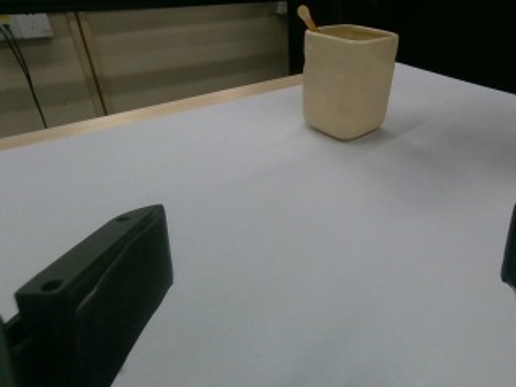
The estimated depth of the beige cup at (350, 52) from the camera is 34.5 centimetres.
In reality, the beige cup at (350, 52) is 9.8 centimetres wide.
